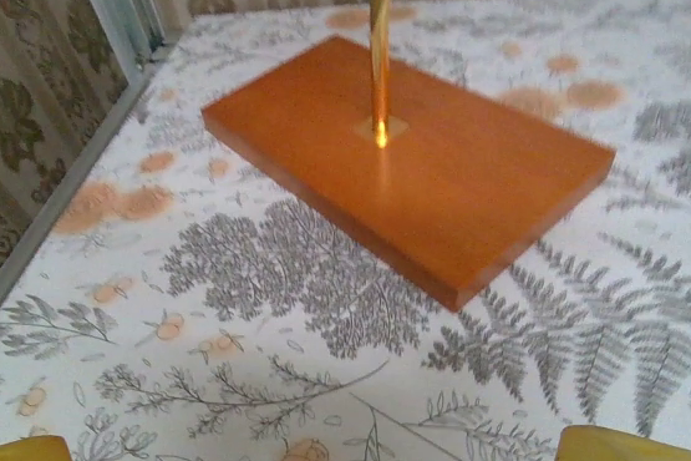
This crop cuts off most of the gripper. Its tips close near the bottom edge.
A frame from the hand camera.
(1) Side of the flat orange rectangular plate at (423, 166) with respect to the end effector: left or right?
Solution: Looks like right.
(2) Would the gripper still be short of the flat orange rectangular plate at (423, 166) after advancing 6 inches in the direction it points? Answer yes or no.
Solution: Yes
